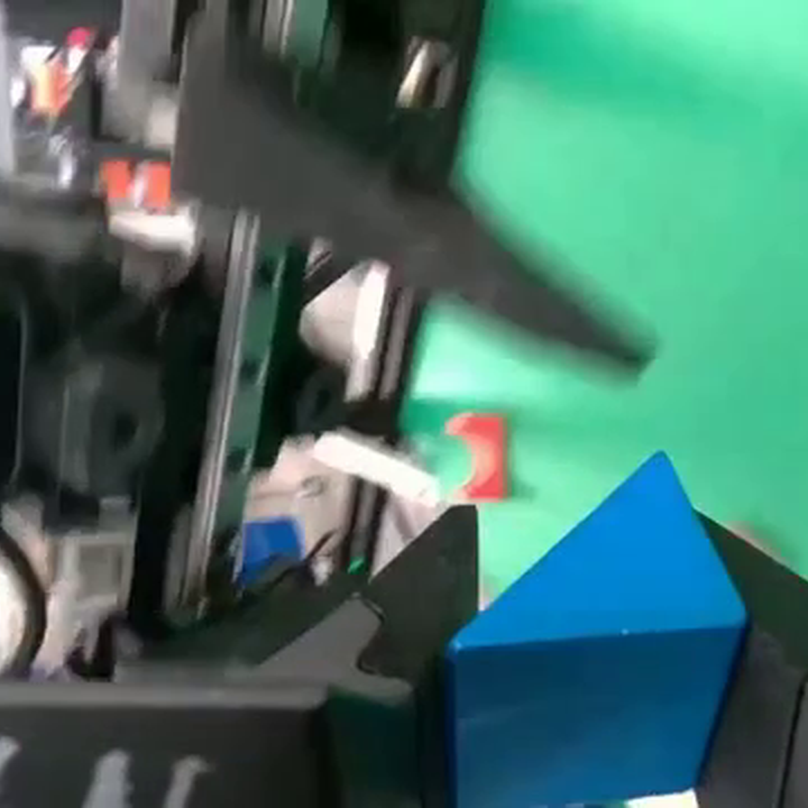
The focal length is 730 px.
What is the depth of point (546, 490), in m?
0.473
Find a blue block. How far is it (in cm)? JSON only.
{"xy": [593, 660], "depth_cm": 7.1}
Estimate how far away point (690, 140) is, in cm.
34.9
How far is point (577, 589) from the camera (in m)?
0.077
